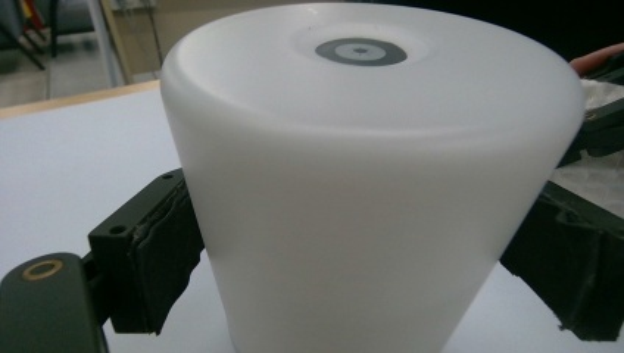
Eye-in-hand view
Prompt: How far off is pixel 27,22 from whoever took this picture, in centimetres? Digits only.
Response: 274.4

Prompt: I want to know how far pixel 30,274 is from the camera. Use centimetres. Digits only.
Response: 6.1

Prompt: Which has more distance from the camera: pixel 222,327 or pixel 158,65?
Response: pixel 158,65

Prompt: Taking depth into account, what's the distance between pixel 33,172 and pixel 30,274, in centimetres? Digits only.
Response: 23.7

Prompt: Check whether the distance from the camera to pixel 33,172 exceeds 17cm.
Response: yes

